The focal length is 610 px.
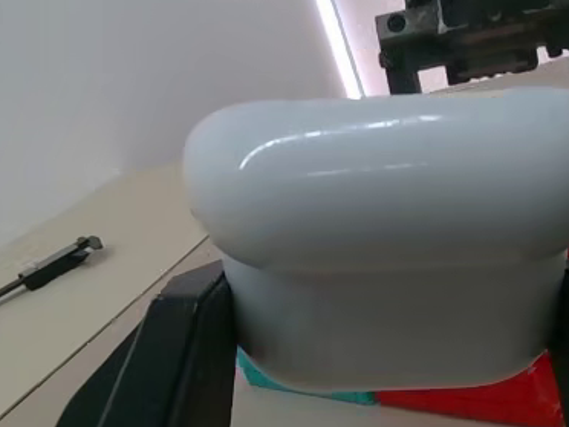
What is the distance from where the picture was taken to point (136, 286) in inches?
18.25

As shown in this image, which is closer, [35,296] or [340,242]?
[340,242]

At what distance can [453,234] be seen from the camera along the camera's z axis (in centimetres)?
7.1

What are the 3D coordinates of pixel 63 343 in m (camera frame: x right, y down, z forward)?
(-0.147, 0.087, 0.410)

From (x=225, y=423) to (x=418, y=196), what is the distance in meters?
0.042

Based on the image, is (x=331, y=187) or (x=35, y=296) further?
(x=35, y=296)

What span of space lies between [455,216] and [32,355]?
15.68 inches

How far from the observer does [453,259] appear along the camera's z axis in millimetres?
74

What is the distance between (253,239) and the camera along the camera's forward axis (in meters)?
0.074

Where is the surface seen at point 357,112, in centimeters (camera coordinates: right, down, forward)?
(0.9, -1.2, 7.3)

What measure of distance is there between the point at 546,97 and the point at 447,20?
138 millimetres

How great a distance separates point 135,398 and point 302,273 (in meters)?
0.027

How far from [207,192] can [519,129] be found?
0.123 feet

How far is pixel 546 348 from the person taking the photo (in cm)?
8.8

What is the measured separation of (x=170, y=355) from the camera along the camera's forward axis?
7.0cm

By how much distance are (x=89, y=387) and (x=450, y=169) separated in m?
0.047

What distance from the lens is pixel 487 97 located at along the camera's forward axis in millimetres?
72

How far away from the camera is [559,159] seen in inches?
2.63

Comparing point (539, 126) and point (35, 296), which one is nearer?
point (539, 126)

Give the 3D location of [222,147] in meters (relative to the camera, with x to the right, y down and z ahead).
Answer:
(-0.007, -0.008, 0.074)

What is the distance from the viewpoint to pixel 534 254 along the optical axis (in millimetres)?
73
